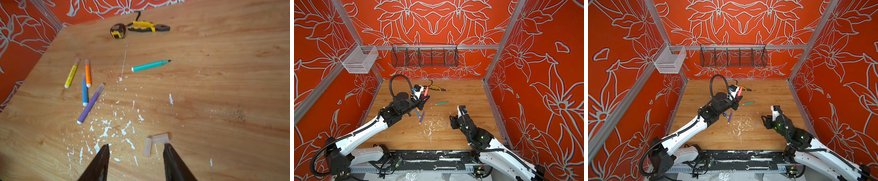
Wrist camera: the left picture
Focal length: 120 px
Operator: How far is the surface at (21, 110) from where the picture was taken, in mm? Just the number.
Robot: 445
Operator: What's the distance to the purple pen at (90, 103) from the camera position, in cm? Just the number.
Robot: 35.6
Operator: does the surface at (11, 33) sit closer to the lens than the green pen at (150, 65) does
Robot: No.
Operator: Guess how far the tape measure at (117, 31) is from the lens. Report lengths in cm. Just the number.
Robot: 45.6
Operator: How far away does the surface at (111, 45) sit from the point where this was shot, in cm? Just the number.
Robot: 47.5
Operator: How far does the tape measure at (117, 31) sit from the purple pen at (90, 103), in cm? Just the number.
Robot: 29.2
